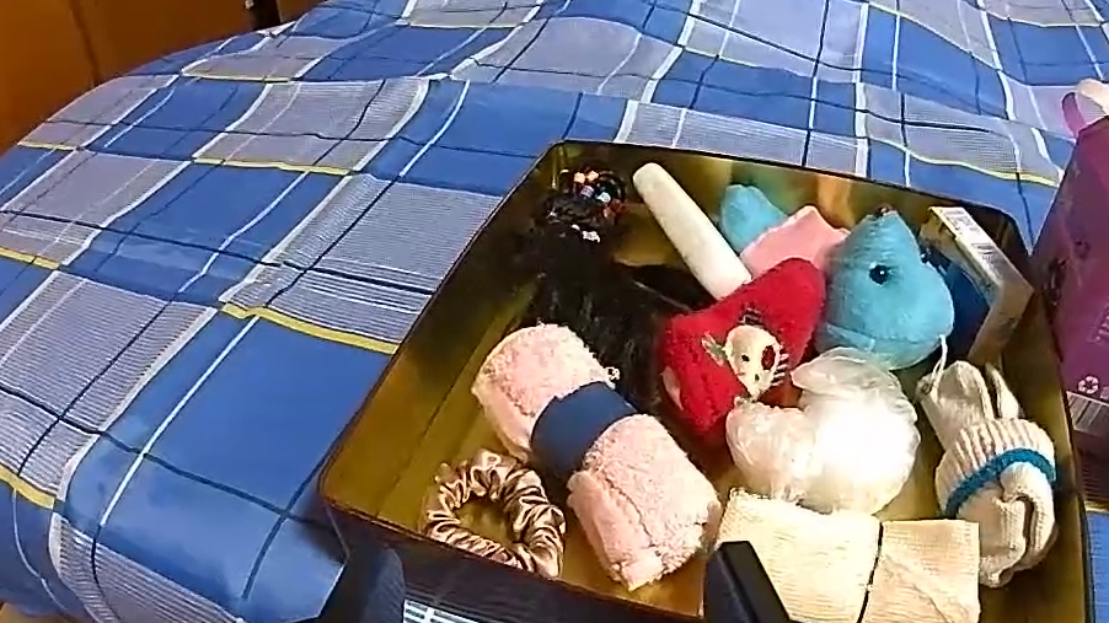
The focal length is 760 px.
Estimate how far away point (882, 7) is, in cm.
70.1
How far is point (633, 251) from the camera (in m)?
0.419
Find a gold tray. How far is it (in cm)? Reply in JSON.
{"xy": [421, 417], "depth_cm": 32.9}
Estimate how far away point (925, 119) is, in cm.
55.1
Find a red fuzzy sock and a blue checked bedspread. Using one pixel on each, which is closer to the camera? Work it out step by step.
Red fuzzy sock: at (722, 355), depth: about 31.8 cm
Blue checked bedspread: at (92, 393), depth: about 37.6 cm
Depths: 31.8 < 37.6
Closer to the camera: red fuzzy sock
